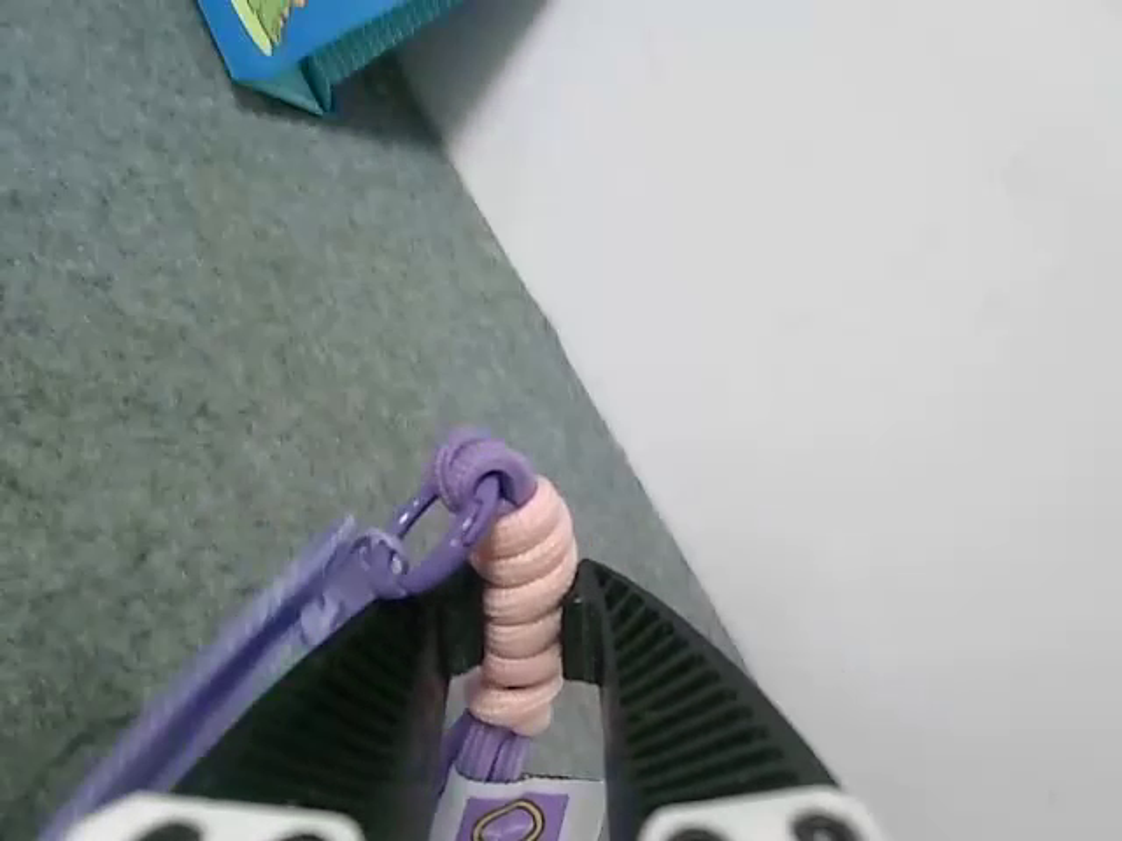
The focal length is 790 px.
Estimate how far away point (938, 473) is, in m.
0.43
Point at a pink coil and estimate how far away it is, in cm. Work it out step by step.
Pixel: (518, 580)
Edge pixels: (501, 725), (535, 483)
Size in pixels = √((535 − 501)² + (725 − 483)²) = 244 px
Physical size ≈ 4.0 cm
Distance = focal length × physical size ÷ size in pixels = 790 × 4.0 ÷ 244 = 13.0 cm
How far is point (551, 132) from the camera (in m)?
0.52
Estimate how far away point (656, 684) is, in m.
0.10
